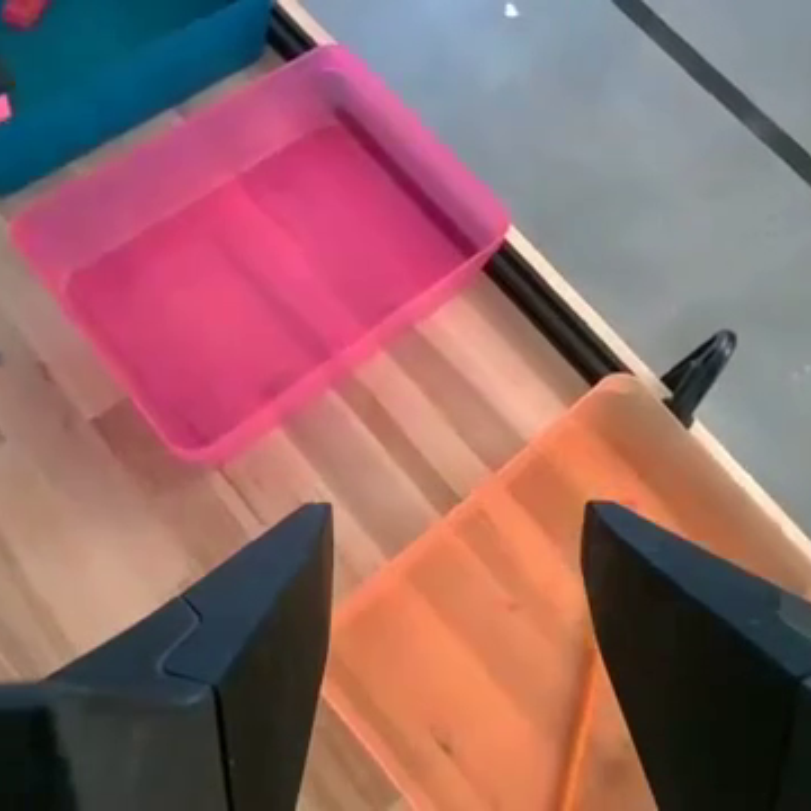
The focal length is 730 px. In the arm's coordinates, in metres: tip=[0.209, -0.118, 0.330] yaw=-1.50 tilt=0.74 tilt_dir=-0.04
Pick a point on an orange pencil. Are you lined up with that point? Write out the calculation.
Orange pencil: pixel (582, 726)
Where the gripper would land if lowered vertically: (360, 653)
Offset right in the picture ≈ 0.132 m
Offset up in the picture ≈ -0.039 m
Picture right, in the arm's axes = (cos(yaw), sin(yaw)) = (cos(-1.50), sin(-1.50)) = (0.071, -0.997)
Picture up, in the arm's axes = (-sin(yaw), cos(yaw)) = (0.997, 0.071)
Move = offset right * picture right + offset up * picture up = 0.132 * (0.071, -0.997) + (-0.039) * (0.997, 0.071) = (-0.030, -0.134) m
Goal = tip + move = (0.209, -0.118) + (-0.030, -0.134) = (0.179, -0.252) m
Length of the move = sqrt((-0.030)^2 + (-0.134)^2) = 0.137 m
Lined up (within 0.02 m)? 0.137 >= 0.02, so no
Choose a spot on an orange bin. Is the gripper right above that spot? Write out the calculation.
Orange bin: pixel (566, 609)
Where the gripper would land if lowered vertically: (360, 653)
Offset right in the picture ≈ 0.128 m
Offset up in the picture ≈ 0.028 m
Picture right, in the arm's axes = (cos(yaw), sin(yaw)) = (cos(-1.50), sin(-1.50)) = (0.071, -0.997)
Picture up, in the arm's axes = (-sin(yaw), cos(yaw)) = (0.997, 0.071)
Move = offset right * picture right + offset up * picture up = 0.128 * (0.071, -0.997) + 0.028 * (0.997, 0.071) = (0.037, -0.126) m
Goal = tip + move = (0.209, -0.118) + (0.037, -0.126) = (0.246, -0.244) m
Length of the move = sqrt(0.037^2 + (-0.126)^2) = 0.131 m
Lined up (within 0.02 m)? 0.131 >= 0.02, so no
